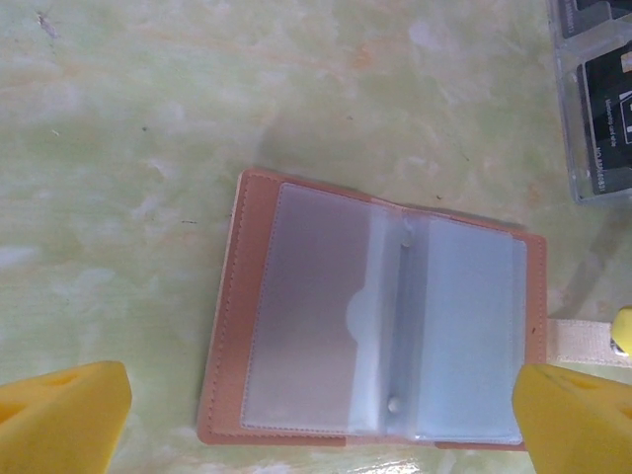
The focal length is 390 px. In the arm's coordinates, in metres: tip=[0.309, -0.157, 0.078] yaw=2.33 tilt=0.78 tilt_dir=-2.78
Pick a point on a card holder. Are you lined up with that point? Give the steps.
Card holder: at (389, 333)
Where the gripper would land if it went straight down: (262, 340)
Offset right in the picture ≈ 0.057 m
Offset up in the picture ≈ 0.002 m
Picture right, in the arm's axes = (cos(yaw), sin(yaw)) = (cos(2.33), sin(2.33)) = (-0.688, 0.725)
Picture up, in the arm's axes = (-sin(yaw), cos(yaw)) = (-0.725, -0.688)
Move = offset right * picture right + offset up * picture up = 0.057 * (-0.688, 0.725) + 0.002 * (-0.725, -0.688) = (-0.041, 0.040) m
Goal = tip + move = (0.309, -0.157) + (-0.041, 0.040) = (0.268, -0.117) m
Length of the move = sqrt((-0.041)^2 + 0.040^2) = 0.057 m
Lined up (within 0.02 m)? 0.057 >= 0.02, so no
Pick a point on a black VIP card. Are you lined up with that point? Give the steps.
Black VIP card: at (606, 74)
Where the gripper would land if it went straight down: (262, 340)
Offset right in the picture ≈ 0.202 m
Offset up in the picture ≈ 0.156 m
Picture right, in the arm's axes = (cos(yaw), sin(yaw)) = (cos(2.33), sin(2.33)) = (-0.688, 0.725)
Picture up, in the arm's axes = (-sin(yaw), cos(yaw)) = (-0.725, -0.688)
Move = offset right * picture right + offset up * picture up = 0.202 * (-0.688, 0.725) + 0.156 * (-0.725, -0.688) = (-0.252, 0.039) m
Goal = tip + move = (0.309, -0.157) + (-0.252, 0.039) = (0.057, -0.118) m
Length of the move = sqrt((-0.252)^2 + 0.039^2) = 0.255 m
Lined up (within 0.02 m)? 0.255 >= 0.02, so no
